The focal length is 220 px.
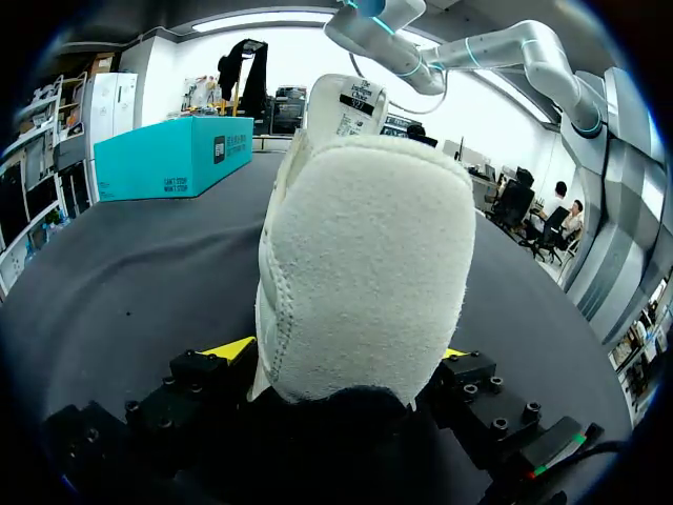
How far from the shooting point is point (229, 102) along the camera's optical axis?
1.874 metres

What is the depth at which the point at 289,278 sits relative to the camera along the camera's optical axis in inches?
1.95

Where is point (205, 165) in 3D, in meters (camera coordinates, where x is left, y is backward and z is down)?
(0.232, -0.327, -0.166)

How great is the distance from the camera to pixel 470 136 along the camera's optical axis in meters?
2.690

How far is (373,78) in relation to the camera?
2.264 metres

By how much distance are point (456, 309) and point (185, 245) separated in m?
0.242

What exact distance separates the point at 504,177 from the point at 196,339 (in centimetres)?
423.6

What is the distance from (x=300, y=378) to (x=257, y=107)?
8.198 ft

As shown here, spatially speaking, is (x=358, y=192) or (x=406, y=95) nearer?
(x=358, y=192)

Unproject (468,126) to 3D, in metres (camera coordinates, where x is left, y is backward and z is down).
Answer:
(-2.133, -2.604, -2.087)

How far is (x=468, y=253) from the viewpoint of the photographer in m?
0.048

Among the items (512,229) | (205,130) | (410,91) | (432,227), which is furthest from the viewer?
(512,229)

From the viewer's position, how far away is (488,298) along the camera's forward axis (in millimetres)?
197

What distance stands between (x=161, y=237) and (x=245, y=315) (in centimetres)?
16.8

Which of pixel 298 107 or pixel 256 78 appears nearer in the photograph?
pixel 256 78

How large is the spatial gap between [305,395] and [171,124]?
0.396 metres

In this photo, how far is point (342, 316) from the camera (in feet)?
0.160

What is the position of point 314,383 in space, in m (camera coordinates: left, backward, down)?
(0.005, -0.055, 0.035)

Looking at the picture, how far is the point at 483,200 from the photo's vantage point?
9.588 feet

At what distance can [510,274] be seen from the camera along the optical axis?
251mm

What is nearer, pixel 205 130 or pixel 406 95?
pixel 205 130

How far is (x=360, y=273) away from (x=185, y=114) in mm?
3743

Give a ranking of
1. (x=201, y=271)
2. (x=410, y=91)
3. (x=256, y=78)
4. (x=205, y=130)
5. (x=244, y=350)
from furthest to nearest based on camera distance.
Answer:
(x=410, y=91)
(x=256, y=78)
(x=205, y=130)
(x=201, y=271)
(x=244, y=350)
